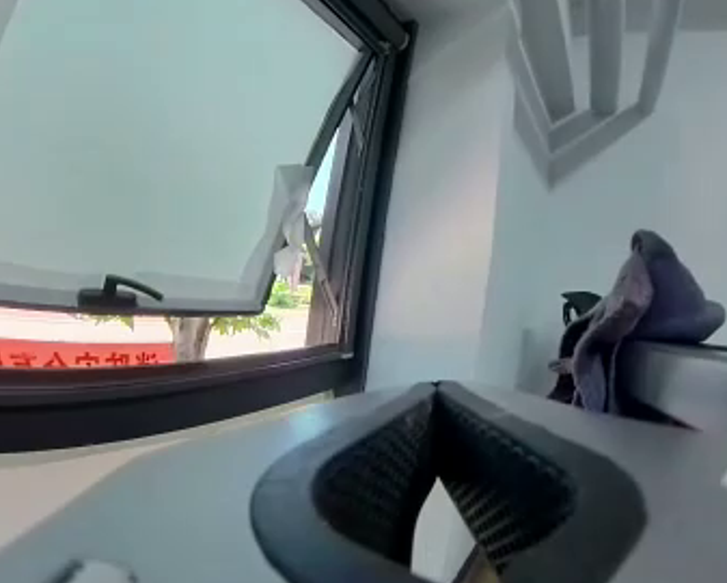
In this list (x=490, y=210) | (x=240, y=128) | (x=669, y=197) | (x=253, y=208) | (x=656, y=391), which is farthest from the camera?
(x=669, y=197)

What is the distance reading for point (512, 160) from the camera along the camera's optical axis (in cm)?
64.5

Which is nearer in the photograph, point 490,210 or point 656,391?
point 656,391

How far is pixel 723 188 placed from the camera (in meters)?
0.808

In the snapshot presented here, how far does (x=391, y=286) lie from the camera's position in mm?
720

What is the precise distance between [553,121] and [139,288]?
1.766 metres

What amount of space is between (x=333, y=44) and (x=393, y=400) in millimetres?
870

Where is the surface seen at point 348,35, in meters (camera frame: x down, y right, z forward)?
(-0.615, -0.067, 0.656)

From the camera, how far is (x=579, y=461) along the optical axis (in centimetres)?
6.0

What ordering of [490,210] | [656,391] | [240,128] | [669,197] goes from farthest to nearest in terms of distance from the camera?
[669,197]
[240,128]
[490,210]
[656,391]

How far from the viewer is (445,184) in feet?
2.095

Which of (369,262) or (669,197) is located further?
(669,197)

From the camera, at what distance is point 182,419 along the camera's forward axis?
48.1 centimetres

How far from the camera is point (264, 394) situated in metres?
0.600

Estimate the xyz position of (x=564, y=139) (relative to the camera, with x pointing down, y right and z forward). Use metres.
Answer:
(-0.737, 0.974, 1.279)

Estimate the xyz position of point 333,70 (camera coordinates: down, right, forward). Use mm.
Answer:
(-556, -101, 726)

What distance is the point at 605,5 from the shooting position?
562mm

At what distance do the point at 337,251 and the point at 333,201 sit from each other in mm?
139

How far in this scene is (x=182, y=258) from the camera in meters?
0.715

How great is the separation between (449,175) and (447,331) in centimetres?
32.2

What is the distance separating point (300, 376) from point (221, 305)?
298 mm

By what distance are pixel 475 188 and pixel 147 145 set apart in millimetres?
647

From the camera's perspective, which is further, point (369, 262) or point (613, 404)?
point (369, 262)
